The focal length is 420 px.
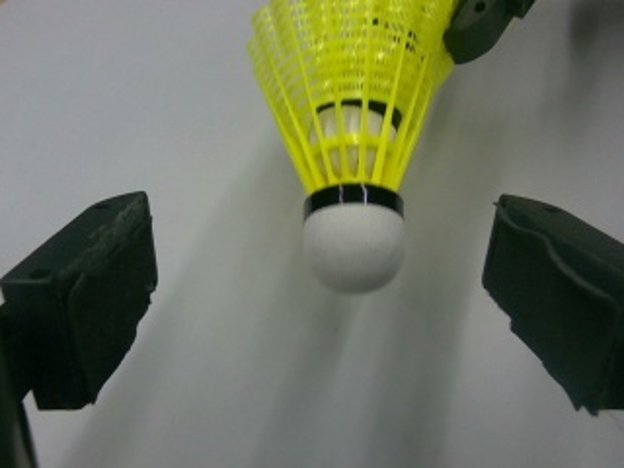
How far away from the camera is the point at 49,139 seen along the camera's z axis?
22.3 cm

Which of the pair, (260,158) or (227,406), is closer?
(227,406)

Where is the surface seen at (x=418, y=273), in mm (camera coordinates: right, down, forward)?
(37, 14, 151)

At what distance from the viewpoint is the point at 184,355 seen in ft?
0.466

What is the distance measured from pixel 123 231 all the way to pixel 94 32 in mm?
277

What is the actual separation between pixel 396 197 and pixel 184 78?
19.0 cm

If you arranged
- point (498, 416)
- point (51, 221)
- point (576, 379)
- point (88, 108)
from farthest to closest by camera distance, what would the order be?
point (88, 108)
point (51, 221)
point (498, 416)
point (576, 379)

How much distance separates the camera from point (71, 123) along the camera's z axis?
0.230 meters

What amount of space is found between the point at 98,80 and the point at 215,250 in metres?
0.161

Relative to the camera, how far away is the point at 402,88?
12.2 centimetres

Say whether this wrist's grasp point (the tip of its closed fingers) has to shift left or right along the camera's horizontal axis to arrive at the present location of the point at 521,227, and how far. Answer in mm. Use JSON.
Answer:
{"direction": "right", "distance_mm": 38}

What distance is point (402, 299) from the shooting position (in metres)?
0.146

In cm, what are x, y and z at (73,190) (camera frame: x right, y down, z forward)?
(-11.5, -2.1, 19.7)

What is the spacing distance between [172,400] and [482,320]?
10.3 centimetres

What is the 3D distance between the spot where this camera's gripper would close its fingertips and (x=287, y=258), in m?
0.051

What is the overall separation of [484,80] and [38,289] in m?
0.209

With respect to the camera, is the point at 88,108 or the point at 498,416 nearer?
the point at 498,416

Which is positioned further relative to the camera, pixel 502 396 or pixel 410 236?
pixel 410 236

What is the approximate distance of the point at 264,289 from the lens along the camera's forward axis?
6.06 inches

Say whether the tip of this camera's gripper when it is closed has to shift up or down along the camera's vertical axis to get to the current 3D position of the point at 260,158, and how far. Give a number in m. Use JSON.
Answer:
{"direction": "up", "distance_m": 0.037}

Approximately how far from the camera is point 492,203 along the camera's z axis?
165mm

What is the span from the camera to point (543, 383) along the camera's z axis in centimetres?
12.6

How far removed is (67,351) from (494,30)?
0.143m

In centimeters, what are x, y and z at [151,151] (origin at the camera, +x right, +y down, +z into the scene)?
(-8.0, -4.1, 20.7)

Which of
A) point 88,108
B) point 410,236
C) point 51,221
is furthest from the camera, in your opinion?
point 88,108

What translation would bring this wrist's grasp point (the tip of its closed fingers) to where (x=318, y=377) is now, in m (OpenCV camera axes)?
(-0.003, 0.043, 0.021)

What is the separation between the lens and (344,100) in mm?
118
